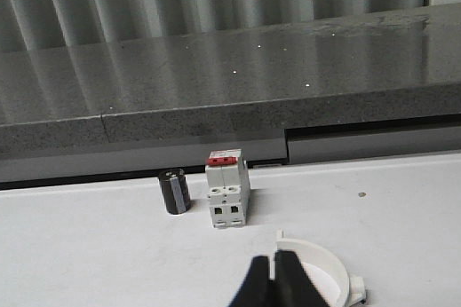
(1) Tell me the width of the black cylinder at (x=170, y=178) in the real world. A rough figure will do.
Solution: ~3 cm
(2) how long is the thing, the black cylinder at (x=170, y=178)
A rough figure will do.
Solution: ~5 cm
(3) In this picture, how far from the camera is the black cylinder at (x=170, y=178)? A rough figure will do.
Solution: ~50 cm
